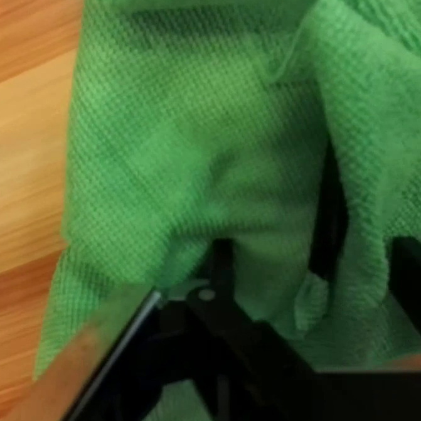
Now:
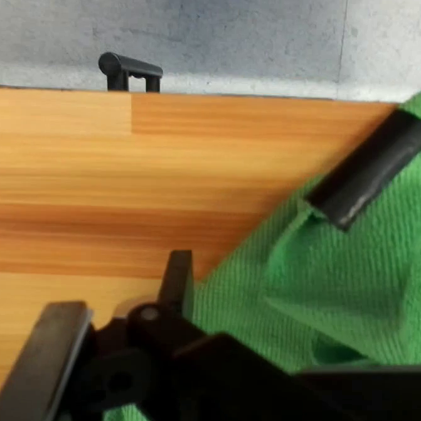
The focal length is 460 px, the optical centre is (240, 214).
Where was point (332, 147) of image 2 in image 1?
out of view
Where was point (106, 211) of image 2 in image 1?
out of view
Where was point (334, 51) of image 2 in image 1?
out of view
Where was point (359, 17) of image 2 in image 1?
out of view
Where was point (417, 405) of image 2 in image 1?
on the gripper
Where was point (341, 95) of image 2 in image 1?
out of view
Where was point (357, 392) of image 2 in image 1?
on the gripper
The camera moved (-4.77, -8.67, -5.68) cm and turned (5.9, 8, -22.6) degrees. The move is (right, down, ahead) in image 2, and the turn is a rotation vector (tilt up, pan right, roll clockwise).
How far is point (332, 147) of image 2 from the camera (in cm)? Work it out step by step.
Match in image 1: out of view, so can't triangulate
Depth by eye ~ 18.5 cm
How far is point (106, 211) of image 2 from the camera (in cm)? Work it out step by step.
Match in image 1: out of view, so can't triangulate
Depth by eye ~ 19.2 cm
